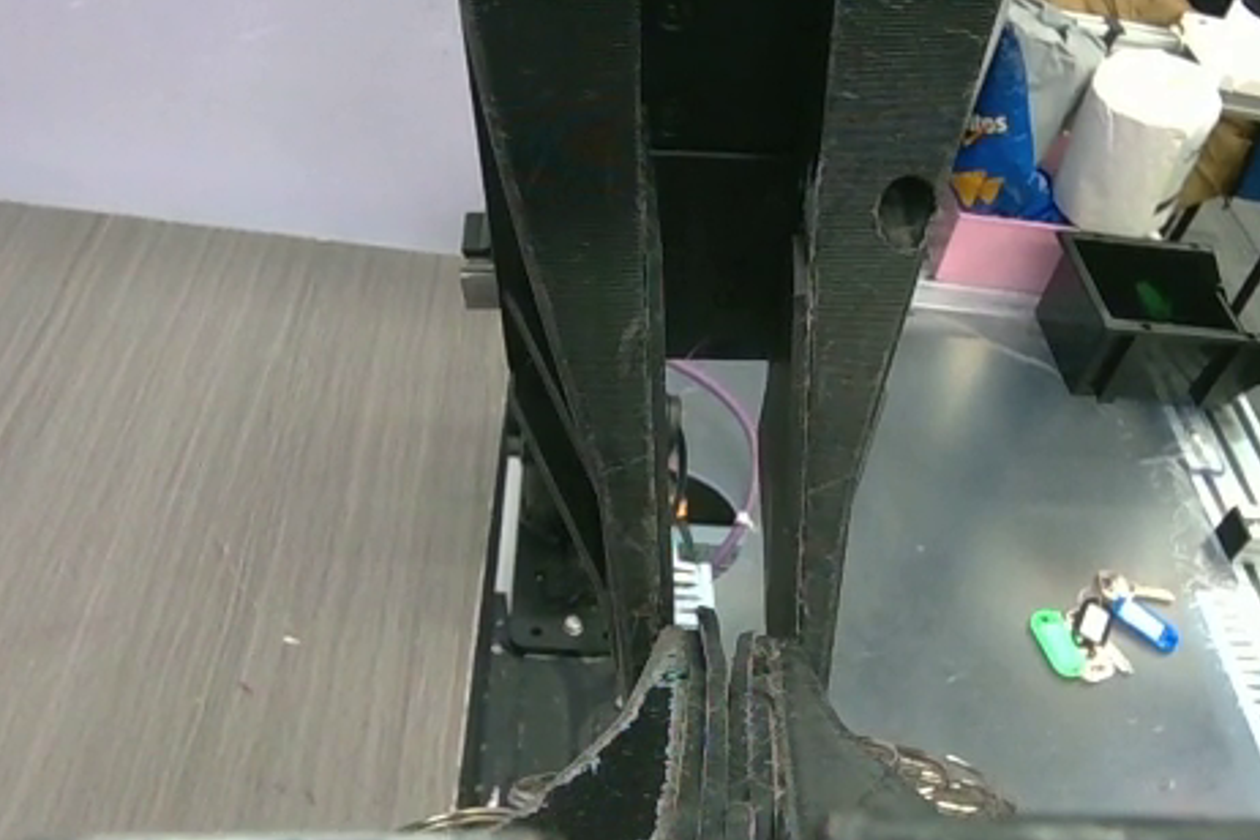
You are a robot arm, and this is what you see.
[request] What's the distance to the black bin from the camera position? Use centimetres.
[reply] 88.5
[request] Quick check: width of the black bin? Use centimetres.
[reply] 16.1
